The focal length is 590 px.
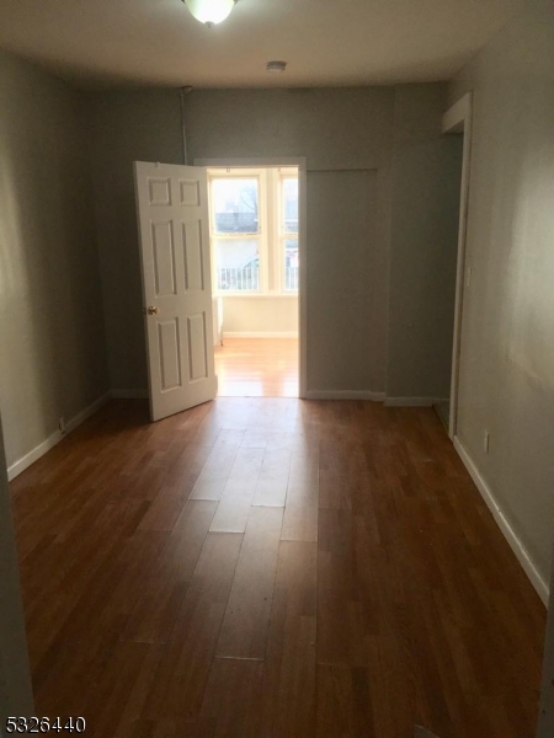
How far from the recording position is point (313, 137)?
4.84m

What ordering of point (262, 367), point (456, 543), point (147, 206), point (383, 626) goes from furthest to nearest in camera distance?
point (262, 367) → point (147, 206) → point (456, 543) → point (383, 626)

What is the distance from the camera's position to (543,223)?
8.17 feet

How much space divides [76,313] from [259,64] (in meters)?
2.31

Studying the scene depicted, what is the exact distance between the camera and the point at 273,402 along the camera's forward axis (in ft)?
17.3

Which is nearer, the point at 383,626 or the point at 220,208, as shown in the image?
the point at 383,626

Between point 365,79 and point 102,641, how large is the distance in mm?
4109

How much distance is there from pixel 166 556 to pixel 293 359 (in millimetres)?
4263

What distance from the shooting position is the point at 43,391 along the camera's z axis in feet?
13.7

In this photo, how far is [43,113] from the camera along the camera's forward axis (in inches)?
163

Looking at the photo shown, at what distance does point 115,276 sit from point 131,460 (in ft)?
6.30

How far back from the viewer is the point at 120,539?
2.99 metres

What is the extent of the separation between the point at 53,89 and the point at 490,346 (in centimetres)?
355

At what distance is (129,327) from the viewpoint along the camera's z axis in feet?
17.4

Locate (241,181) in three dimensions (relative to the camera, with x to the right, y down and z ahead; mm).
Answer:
(-479, -2561, 8039)

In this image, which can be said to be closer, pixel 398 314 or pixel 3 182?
pixel 3 182

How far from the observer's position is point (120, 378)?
5.44 m

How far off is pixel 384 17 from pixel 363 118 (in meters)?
1.76

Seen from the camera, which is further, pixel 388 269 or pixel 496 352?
pixel 388 269

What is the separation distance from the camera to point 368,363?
525 centimetres

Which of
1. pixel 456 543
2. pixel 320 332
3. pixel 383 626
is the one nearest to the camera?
pixel 383 626

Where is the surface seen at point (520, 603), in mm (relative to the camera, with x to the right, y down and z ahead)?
(1005, 969, 2436)

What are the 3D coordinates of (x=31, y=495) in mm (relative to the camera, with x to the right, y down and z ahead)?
(-1466, 753, 3518)
